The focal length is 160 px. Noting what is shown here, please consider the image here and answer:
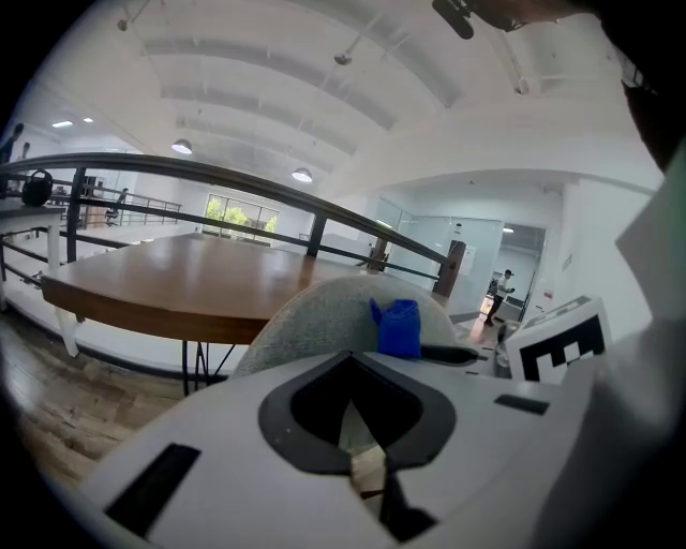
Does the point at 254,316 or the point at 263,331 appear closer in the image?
the point at 263,331

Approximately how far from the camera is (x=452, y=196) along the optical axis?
11.380 feet

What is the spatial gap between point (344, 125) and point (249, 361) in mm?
4646

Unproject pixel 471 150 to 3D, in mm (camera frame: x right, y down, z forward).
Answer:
(1597, -1578, 1482)

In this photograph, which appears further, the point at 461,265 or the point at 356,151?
the point at 356,151

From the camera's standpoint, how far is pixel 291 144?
3801 millimetres

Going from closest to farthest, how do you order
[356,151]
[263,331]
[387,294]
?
[263,331]
[387,294]
[356,151]

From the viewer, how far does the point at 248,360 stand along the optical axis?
0.093 m

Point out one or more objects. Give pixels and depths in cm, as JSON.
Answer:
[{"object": "dark railing", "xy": [213, 173], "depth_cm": 49.9}]

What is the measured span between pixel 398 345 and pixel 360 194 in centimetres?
433.9

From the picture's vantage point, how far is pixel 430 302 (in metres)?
0.209

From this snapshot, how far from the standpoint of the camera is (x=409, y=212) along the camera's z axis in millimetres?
4584

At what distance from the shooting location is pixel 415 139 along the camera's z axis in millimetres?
2316

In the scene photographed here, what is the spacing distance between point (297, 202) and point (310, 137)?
4.410 m

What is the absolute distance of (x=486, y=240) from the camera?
2903 mm

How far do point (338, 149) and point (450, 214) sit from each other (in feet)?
11.568

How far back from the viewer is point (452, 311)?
15.24 inches

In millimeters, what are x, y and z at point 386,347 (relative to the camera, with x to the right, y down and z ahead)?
(41, 79, 158)
